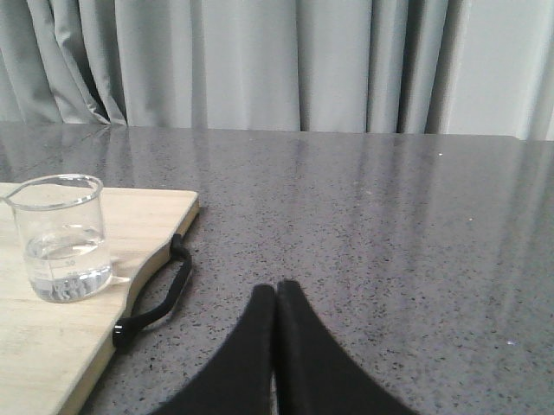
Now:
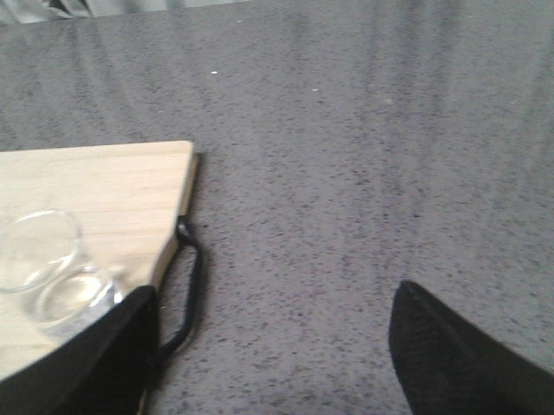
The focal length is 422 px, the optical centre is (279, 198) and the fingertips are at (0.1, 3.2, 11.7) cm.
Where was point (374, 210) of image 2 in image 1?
[350, 253]
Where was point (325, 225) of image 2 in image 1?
[305, 259]
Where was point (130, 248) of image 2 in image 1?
[129, 247]
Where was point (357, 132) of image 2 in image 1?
[341, 207]
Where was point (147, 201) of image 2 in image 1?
[150, 222]
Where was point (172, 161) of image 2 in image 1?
[177, 201]
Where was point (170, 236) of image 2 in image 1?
[165, 244]
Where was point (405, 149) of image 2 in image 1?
[380, 220]
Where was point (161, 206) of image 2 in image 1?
[161, 225]
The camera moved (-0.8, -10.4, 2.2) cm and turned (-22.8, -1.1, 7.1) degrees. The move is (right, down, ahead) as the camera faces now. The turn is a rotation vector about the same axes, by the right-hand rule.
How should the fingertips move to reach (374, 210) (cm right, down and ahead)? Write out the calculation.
Match in image 1: (350, 253)
Lens distortion: small
Without the rotation = (350, 253) rotated by (22.8, 1.1, -7.1) degrees = (357, 72)
Parallax in y = 72 - 210 = -138 px
Pixels from centre = 72 - 198 = -126 px
Depth = (focal length × move down - pixels from centre × move ahead) / parallax = (422 × (-10.4) - (-126) × 2.2) / (-138) = (-4388.8 - (-277.2)) / (-138) = -4111.6 / (-138) = 29.8 cm
Right of the camera = (x - centre x) × depth / focal length = (374 - 279) × 29.8 / 422 = 6.7 cm
Down from the camera = (y - centre y) × depth / focal length = (210 - 198) × 29.8 / 422 = 0.8 cm
From the fingertips = (right, down, depth) - fingertips = (6.7, 0.8, 29.8) - (0.1, 3.2, 11.7) = (6.6, -2.4, 18.1) cm
Between the fingers? no
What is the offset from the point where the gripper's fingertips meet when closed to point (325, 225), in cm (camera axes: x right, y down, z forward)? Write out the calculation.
Match in image 1: (305, 259)
Lens distortion: small
Without the rotation = (305, 259) rotated by (22.8, 1.1, -7.1) degrees = (311, 84)
Parallax in y = 84 - 225 = -141 px
Pixels from centre = 84 - 198 = -114 px
Depth = (focal length × move down - pixels from centre × move ahead) / parallax = (422 × (-10.4) - (-114) × 2.2) / (-141) = (-4388.8 - (-250.8)) / (-141) = -4138 / (-141) = 29.3 cm
Right of the camera = (x - centre x) × depth / focal length = (325 - 279) × 29.3 / 422 = 3.2 cm
Down from the camera = (y - centre y) × depth / focal length = (225 - 198) × 29.3 / 422 = 1.9 cm
From the fingertips = (right, down, depth) - fingertips = (3.2, 1.9, 29.3) - (0.1, 3.2, 11.7) = (3.1, -1.3, 17.6) cm
Between the fingers? no
